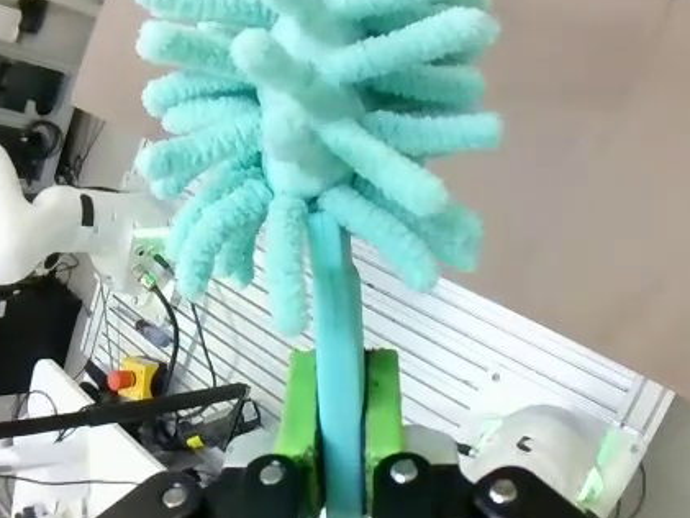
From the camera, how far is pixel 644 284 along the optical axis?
0.552 metres

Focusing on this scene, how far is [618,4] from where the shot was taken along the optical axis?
1.851 ft

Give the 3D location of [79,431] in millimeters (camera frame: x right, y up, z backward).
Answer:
(-504, -333, -1015)

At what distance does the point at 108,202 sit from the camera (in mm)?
974

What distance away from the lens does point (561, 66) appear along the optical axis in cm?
60.0

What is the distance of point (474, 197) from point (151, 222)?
24.68 inches

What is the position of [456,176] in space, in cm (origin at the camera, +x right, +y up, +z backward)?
(12.8, 9.4, -66.2)

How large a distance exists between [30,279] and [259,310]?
5.829 ft

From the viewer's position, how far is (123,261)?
1.014 m

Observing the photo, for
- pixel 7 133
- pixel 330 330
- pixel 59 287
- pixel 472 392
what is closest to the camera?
pixel 330 330

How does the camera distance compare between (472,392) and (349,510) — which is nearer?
(349,510)

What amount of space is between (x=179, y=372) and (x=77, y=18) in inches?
90.77

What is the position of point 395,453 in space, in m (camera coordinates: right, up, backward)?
(0.010, -0.037, -0.107)

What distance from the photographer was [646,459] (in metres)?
1.294

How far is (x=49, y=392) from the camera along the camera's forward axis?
110.4 centimetres

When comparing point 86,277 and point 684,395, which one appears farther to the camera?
point 86,277

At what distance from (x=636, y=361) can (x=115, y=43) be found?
984 millimetres

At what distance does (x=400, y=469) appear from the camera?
103 mm

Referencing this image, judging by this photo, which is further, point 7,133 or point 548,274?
point 7,133

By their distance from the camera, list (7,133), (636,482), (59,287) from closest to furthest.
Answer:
(636,482)
(7,133)
(59,287)

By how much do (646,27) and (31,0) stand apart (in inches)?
126.92

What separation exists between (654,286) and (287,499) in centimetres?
55.7

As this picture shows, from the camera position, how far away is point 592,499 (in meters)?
0.657
